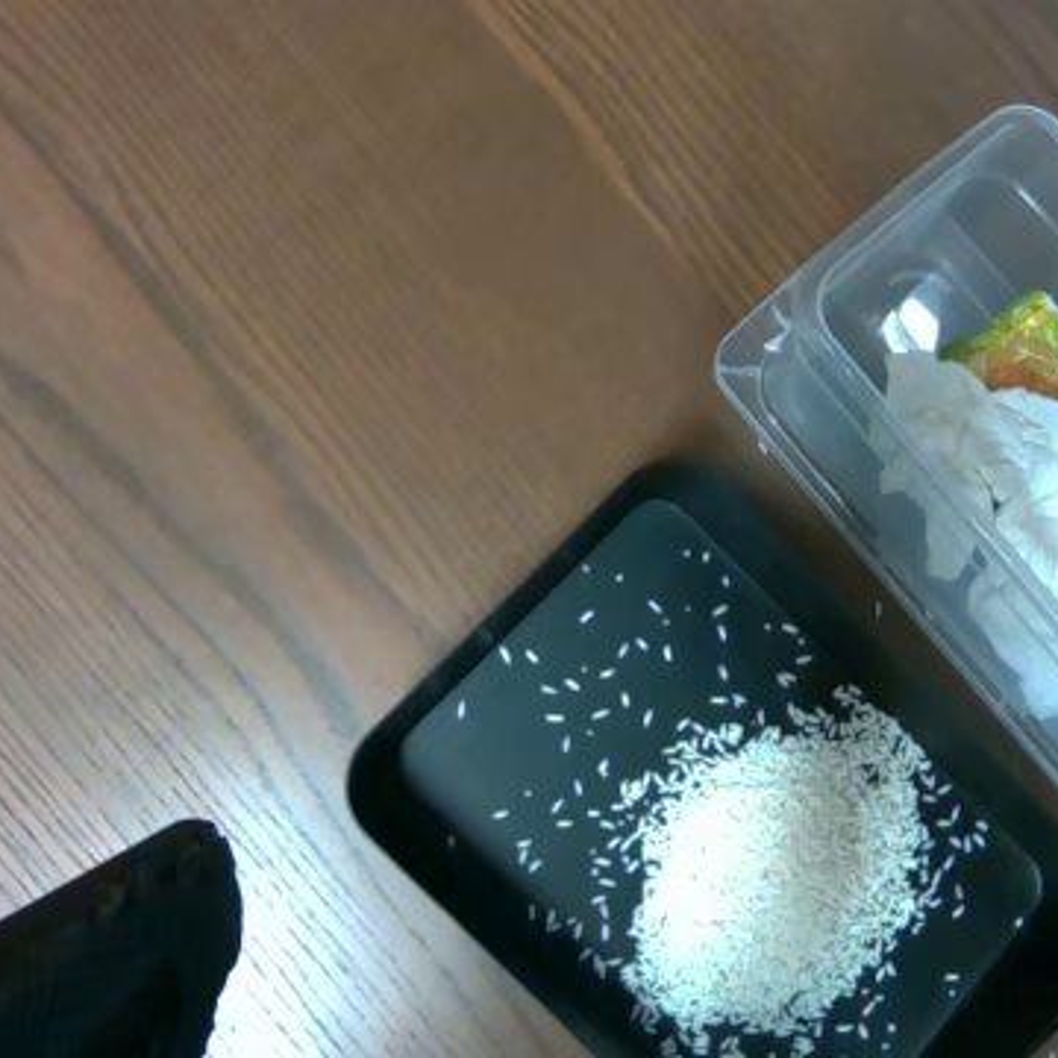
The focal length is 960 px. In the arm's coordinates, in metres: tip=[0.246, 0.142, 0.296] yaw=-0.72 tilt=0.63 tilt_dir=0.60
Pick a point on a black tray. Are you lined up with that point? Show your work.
Black tray: pixel (448, 768)
Where the gripper would land if lowered straight down: (515, 720)
Offset right in the picture ≈ -0.027 m
Offset up in the picture ≈ -0.020 m
Picture right, in the arm's axes = (cos(yaw), sin(yaw)) = (cos(-0.72), sin(-0.72)) = (0.752, -0.659)
Picture up, in the arm's axes = (-sin(yaw), cos(yaw)) = (0.659, 0.752)
Move = offset right × picture right + offset up × picture up = -0.027 × (0.752, -0.659) + (-0.020) × (0.659, 0.752) = (-0.033, 0.003) m
New position = tip + move = (0.246, 0.142) + (-0.033, 0.003) = (0.213, 0.145) m
Length of the move = √((-0.033)² + 0.003²) = 0.033 m
Lined up (within 0.02 m)? 0.033 ≥ 0.02, so no
